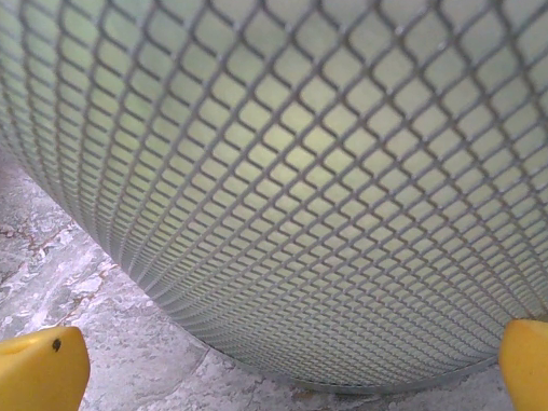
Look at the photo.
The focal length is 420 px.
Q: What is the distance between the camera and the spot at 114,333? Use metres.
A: About 0.165 metres.
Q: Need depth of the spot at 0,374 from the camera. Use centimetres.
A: About 7.3 centimetres.
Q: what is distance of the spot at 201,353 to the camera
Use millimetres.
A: About 157 millimetres.
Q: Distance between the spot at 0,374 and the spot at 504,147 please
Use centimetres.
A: About 8.7 centimetres.
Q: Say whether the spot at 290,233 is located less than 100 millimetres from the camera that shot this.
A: Yep.
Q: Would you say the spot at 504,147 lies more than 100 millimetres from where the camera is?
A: Nope.
